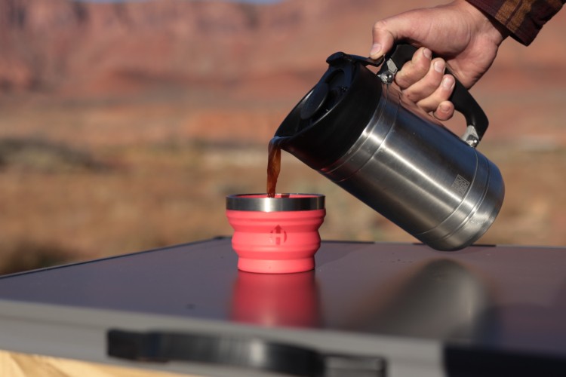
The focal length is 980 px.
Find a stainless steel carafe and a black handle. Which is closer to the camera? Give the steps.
Stainless steel carafe: at (397, 151), depth ≈ 95.3 cm
Black handle: at (456, 96), depth ≈ 117.6 cm
Comparison: 95.3 < 117.6
Answer: stainless steel carafe
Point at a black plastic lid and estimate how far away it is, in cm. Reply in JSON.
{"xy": [332, 112], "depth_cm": 88.8}
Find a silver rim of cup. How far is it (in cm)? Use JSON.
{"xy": [275, 202], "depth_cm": 90.8}
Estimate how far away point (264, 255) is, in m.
0.93
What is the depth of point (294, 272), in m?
0.94
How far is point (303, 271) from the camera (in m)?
0.95
